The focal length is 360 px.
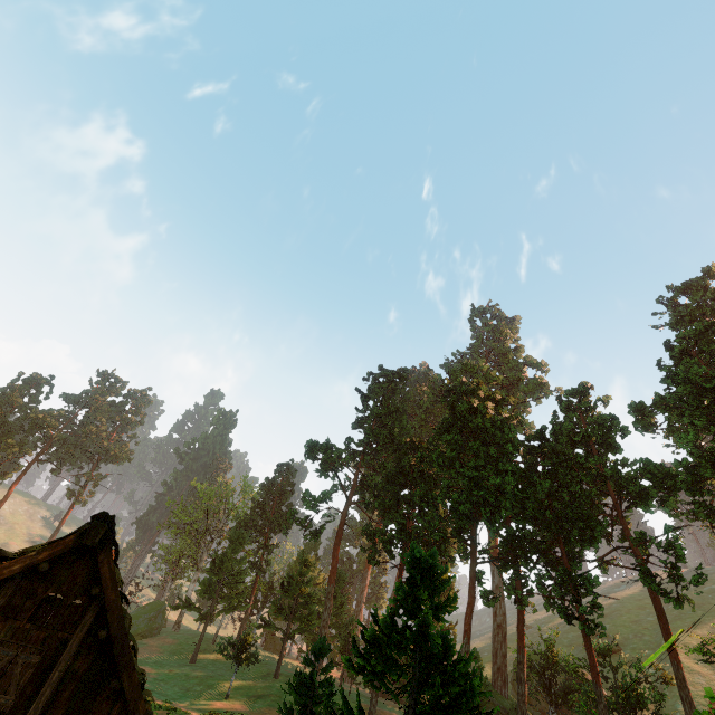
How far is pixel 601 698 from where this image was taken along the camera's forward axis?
21.5 meters

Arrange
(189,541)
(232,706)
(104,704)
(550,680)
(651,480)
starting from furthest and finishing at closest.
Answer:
(189,541) → (550,680) → (232,706) → (651,480) → (104,704)

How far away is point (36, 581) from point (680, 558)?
3406cm

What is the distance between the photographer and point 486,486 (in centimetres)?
2858

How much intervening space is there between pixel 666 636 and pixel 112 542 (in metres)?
33.4

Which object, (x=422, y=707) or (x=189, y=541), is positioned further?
(x=189, y=541)

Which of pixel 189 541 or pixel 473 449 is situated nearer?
pixel 473 449

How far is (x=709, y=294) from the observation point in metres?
37.5

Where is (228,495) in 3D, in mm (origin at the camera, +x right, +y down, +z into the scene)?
(-21566, 23060, 59750)

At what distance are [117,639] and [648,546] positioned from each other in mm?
31451

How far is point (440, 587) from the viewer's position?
11117mm

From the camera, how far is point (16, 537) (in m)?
77.8

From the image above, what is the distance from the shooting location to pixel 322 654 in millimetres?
19594

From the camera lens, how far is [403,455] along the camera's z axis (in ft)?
127

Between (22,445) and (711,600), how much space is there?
375ft

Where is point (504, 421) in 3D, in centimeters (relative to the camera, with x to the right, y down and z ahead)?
(1361, 595, 3312)

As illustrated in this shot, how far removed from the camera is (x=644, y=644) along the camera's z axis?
47.3 m

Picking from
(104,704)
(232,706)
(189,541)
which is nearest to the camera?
(104,704)

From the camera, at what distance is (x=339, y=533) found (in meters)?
37.9

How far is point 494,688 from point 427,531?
16.6m

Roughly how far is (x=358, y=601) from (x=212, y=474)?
40.0 metres

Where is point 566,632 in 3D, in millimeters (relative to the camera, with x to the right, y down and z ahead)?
(33765, 44389, 57625)
